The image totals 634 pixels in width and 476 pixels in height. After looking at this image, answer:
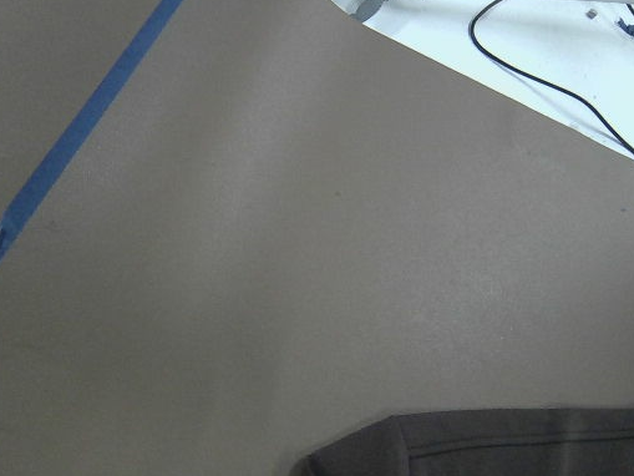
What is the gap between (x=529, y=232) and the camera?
12.36 inches

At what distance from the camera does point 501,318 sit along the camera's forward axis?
285mm

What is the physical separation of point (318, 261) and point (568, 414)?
13.8cm

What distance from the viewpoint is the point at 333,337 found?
0.255 metres

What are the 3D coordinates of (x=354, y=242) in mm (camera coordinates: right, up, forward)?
(18, -2, 280)

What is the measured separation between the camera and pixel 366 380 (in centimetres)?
25.1

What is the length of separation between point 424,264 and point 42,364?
0.574 ft

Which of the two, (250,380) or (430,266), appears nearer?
(250,380)

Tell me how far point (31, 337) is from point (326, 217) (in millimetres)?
139

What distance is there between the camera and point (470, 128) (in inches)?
13.14

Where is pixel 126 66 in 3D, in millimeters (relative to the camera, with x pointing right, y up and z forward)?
(-94, 84, 285)

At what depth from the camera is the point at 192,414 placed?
0.736 feet

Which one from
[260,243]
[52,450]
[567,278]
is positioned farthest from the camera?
[567,278]

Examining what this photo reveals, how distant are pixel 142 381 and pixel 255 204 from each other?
0.313ft

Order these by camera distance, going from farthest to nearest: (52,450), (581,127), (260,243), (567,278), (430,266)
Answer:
1. (581,127)
2. (567,278)
3. (430,266)
4. (260,243)
5. (52,450)

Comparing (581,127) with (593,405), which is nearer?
(593,405)

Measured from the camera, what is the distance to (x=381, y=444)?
24.0 cm

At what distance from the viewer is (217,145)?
28.1cm

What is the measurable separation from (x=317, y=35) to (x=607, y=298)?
0.213m

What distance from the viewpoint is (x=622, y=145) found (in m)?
0.528

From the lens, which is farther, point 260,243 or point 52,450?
point 260,243

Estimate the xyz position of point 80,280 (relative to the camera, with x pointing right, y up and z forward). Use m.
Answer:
(-0.097, -0.018, 0.234)

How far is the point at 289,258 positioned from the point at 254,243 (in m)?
0.017
